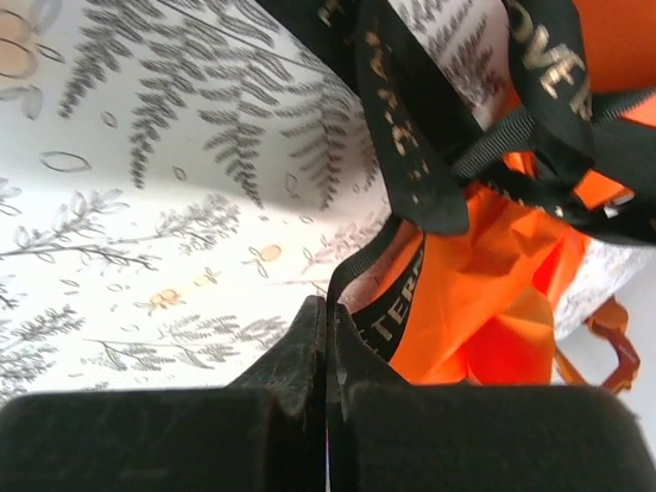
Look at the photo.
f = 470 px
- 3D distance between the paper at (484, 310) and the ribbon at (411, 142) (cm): 8.7
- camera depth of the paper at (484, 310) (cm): 18.6
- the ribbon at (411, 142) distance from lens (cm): 13.0
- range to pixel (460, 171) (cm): 16.6
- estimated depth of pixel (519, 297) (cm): 18.8
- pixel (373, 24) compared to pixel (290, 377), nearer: pixel (290, 377)
